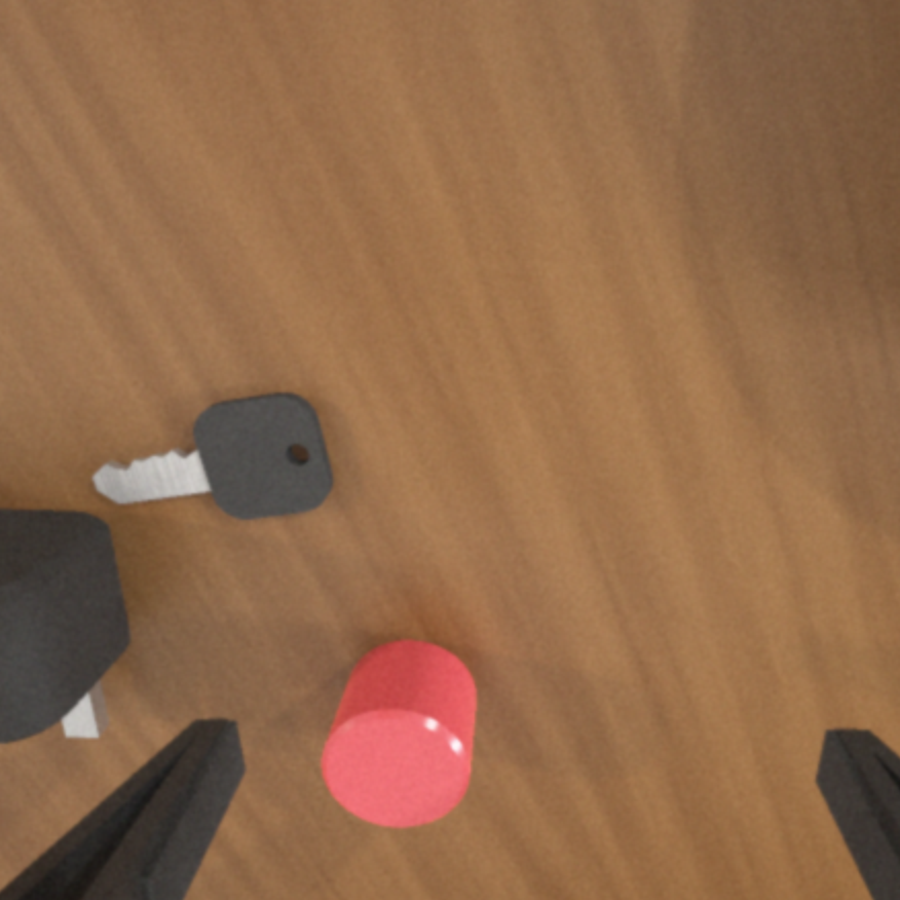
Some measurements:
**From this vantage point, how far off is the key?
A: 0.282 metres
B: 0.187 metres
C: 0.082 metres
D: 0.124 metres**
D: 0.124 metres

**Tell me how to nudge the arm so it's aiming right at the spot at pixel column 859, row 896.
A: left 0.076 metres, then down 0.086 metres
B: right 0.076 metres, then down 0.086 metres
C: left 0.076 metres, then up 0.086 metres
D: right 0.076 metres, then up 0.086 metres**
B: right 0.076 metres, then down 0.086 metres

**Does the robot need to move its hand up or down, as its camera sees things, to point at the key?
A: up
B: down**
A: up

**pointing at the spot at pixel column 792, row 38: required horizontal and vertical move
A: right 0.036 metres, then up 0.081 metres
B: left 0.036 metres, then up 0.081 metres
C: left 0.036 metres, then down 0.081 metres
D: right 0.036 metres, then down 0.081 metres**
A: right 0.036 metres, then up 0.081 metres

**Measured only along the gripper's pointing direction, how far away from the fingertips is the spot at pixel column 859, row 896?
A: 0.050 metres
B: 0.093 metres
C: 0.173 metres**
A: 0.050 metres

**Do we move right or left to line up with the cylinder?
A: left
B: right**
A: left

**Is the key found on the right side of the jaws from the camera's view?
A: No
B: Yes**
A: No

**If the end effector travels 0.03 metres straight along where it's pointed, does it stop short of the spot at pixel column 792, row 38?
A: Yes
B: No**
A: Yes

